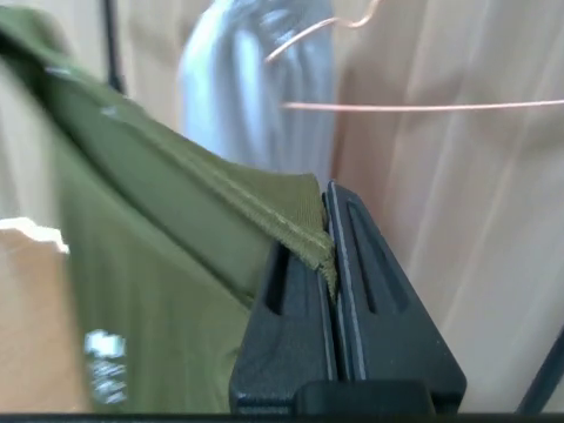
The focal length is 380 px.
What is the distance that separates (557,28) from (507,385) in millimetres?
597

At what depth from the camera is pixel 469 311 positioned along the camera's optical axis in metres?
0.66

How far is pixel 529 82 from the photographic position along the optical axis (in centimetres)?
49.8

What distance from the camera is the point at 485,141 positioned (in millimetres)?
548

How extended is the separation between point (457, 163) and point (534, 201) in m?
0.12

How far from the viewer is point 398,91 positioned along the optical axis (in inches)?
22.55

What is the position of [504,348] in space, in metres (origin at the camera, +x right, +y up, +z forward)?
(0.393, -0.242, 0.653)

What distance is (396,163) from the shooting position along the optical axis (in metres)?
0.62

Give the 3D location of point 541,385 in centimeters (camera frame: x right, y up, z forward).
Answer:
(31.6, -21.3, 44.8)

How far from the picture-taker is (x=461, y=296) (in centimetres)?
65.7

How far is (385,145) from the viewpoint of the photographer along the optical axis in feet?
2.02

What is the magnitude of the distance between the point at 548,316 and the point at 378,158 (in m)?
0.38

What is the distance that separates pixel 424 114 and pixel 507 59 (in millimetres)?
126

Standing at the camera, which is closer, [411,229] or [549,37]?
[549,37]

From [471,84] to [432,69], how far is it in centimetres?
5.7

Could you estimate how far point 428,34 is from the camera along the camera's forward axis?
0.53 meters

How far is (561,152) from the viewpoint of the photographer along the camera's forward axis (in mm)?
513

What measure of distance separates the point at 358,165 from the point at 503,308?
344 millimetres

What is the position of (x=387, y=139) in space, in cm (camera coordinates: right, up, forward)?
(17.1, 11.7, 61.2)

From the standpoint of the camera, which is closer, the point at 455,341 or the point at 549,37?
the point at 549,37
